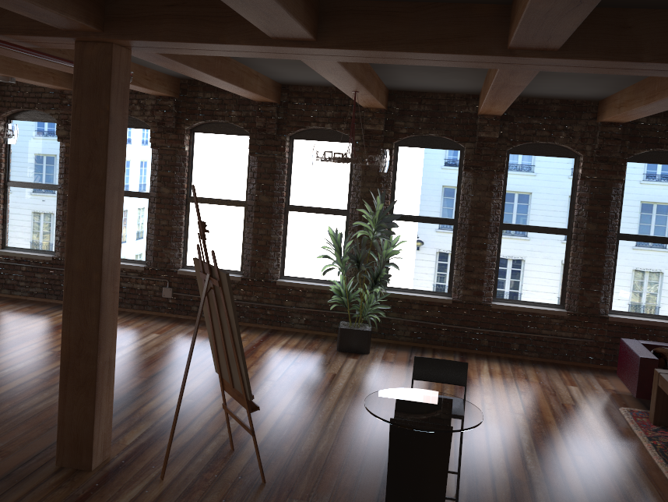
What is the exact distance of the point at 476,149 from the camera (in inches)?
351

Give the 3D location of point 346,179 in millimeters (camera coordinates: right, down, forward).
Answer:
(178, -989, 9533)

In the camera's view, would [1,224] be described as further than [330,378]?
Yes

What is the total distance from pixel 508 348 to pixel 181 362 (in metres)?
4.26

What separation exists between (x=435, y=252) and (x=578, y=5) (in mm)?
6521

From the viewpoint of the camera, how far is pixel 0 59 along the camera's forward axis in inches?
312

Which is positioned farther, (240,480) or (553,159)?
(553,159)

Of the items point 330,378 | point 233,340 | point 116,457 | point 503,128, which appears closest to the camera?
point 233,340

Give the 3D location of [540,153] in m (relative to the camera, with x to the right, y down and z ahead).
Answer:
(2.70, -1.28, 9.03)

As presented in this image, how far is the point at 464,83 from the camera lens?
7.83 meters

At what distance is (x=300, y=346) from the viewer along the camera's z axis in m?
8.93

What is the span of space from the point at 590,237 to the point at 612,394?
2029mm

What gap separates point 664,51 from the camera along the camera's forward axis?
13.1ft

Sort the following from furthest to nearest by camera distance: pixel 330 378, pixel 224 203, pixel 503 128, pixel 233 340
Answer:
pixel 224 203
pixel 503 128
pixel 330 378
pixel 233 340

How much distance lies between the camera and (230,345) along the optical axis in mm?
5024

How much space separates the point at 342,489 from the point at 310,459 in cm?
52

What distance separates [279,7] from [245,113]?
20.0 feet

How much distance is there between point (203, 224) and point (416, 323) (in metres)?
5.08

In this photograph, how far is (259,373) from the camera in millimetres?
7675

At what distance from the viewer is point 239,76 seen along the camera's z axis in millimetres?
7473

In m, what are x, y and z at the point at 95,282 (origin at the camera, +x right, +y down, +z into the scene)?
(-1.70, 0.22, 4.90)

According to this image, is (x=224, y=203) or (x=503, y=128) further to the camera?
(x=224, y=203)

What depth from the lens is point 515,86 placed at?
228 inches
